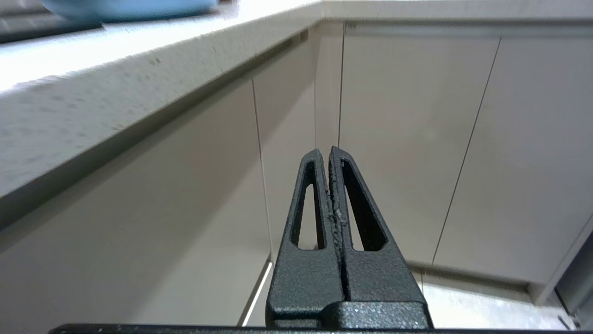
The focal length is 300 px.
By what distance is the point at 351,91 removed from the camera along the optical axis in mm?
731

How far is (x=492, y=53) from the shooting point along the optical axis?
620 millimetres

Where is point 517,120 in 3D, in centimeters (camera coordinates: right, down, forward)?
(50.6, -11.2, 68.3)

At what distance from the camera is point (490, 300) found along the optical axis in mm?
951

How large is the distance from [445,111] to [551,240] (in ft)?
1.689

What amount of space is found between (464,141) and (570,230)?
0.413 metres

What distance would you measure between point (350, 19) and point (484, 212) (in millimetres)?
633

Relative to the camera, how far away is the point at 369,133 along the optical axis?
2.564 ft

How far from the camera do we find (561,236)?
2.717 ft

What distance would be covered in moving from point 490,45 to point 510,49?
40mm

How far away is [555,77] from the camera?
0.619m

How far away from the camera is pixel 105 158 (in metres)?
0.211

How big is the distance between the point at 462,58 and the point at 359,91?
0.224 m

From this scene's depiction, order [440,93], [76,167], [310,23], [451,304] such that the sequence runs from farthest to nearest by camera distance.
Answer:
[451,304] → [440,93] → [310,23] → [76,167]

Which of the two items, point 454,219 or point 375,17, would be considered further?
point 454,219

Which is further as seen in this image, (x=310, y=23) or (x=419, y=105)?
(x=419, y=105)

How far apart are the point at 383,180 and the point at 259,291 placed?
0.481m

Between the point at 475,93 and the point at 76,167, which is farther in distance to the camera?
the point at 475,93

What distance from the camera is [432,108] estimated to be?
2.331 ft

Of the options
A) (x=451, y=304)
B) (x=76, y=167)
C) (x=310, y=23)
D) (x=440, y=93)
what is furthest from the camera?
(x=451, y=304)

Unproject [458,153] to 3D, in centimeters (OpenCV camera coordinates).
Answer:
(40.9, -4.0, 75.9)

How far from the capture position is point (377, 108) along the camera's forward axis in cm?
74.1

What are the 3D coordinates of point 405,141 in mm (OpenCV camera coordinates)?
(279, -72, 773)
